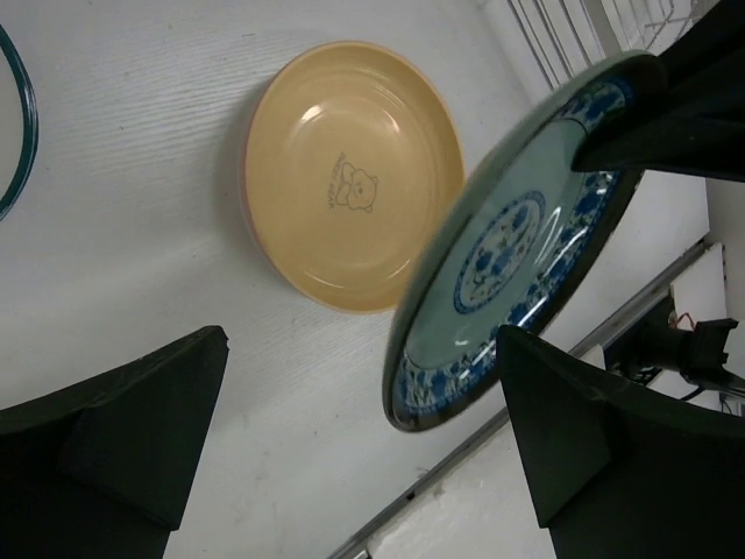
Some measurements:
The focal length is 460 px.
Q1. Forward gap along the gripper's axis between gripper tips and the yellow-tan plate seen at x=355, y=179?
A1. 20.9 cm

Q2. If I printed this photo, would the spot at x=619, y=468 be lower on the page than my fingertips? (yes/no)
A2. Yes

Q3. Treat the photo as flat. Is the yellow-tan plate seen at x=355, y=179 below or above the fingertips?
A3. Above

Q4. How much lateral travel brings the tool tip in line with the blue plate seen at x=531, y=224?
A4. 6.7 cm right

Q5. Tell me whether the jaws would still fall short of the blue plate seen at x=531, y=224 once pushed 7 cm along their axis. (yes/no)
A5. No

